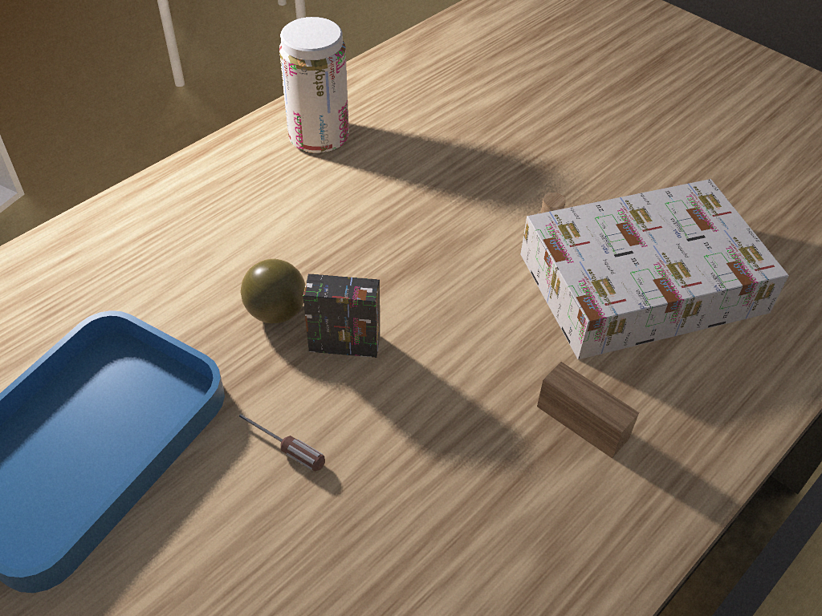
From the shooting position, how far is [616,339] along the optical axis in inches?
34.80

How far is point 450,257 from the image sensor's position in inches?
38.71

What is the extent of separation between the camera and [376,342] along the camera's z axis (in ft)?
2.850

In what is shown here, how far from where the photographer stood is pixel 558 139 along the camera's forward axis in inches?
44.38

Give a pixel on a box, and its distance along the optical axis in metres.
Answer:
[342, 314], 0.841 metres

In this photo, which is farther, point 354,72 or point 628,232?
point 354,72

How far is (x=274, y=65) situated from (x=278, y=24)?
233 mm

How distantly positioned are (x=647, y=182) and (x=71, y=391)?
701mm

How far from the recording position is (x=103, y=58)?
8.837 feet

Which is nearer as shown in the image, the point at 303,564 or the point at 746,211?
the point at 303,564

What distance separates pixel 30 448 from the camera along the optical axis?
31.71 inches

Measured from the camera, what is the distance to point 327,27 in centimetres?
101.5

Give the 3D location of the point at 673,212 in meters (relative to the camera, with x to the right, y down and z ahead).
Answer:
(0.285, -0.104, 0.951)

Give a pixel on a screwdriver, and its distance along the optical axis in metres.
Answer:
(295, 449), 0.795 metres

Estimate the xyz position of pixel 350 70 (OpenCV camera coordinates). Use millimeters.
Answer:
(-85, -332, 1220)

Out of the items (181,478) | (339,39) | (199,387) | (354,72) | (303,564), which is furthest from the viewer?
(354,72)

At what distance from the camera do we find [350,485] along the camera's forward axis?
0.791 metres

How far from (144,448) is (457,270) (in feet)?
1.248

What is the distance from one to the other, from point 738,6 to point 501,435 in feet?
2.690
